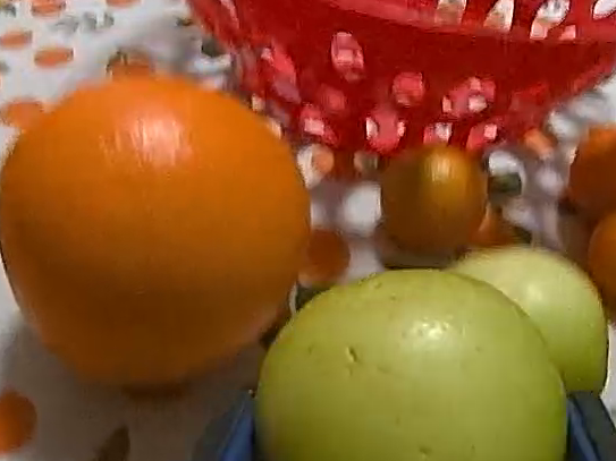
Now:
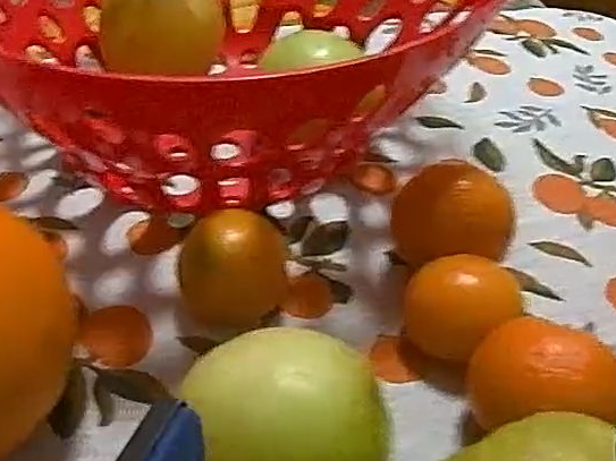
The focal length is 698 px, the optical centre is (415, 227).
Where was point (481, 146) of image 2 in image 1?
out of view
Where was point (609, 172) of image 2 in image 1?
out of view
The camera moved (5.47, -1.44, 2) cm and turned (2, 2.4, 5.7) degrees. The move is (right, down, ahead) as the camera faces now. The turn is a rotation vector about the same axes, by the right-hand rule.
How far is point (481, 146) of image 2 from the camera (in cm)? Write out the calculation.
In image 1: out of view, so can't triangulate
Depth: about 32.2 cm
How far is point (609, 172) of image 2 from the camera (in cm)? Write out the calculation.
In image 1: out of view, so can't triangulate
Depth: about 32.0 cm
